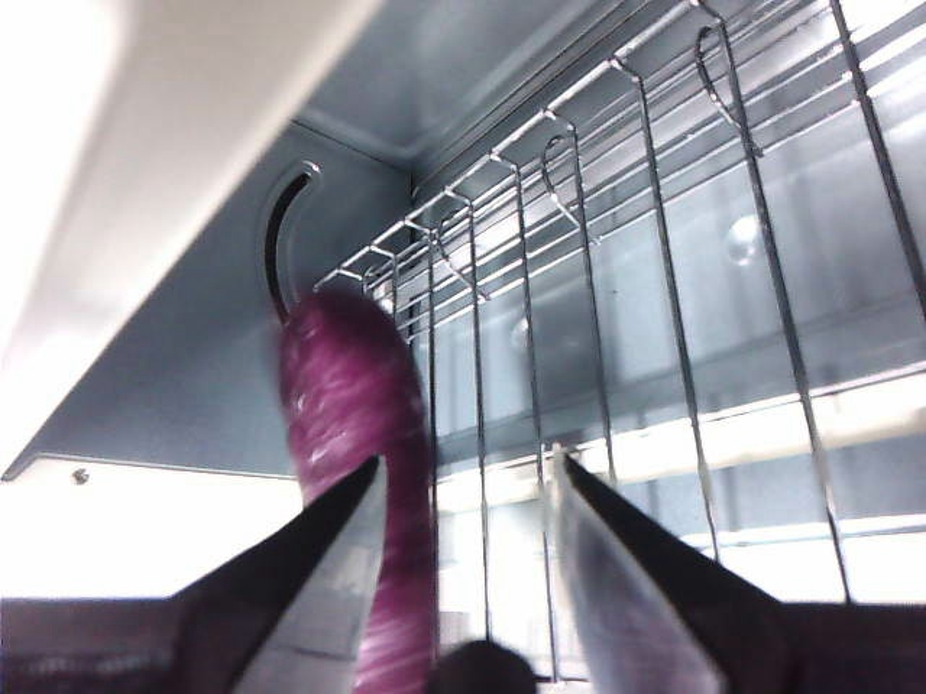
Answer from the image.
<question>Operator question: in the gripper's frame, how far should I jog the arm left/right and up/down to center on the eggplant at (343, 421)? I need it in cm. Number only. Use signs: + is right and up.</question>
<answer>-4.1, -2.2</answer>
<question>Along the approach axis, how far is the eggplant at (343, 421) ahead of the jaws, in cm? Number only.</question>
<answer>7.3</answer>
